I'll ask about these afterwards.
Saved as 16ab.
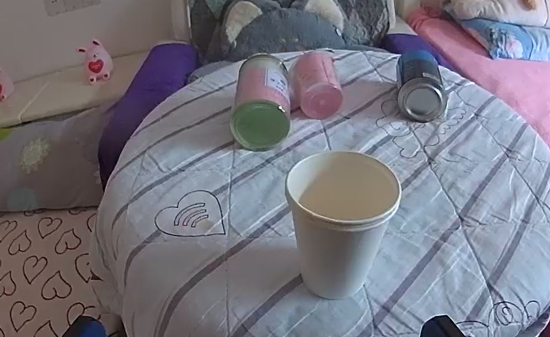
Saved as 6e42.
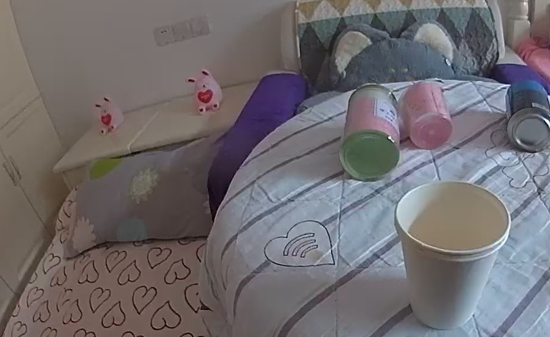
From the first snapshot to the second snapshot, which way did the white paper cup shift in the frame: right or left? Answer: Right.
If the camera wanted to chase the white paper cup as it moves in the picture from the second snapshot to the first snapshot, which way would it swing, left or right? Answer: Left.
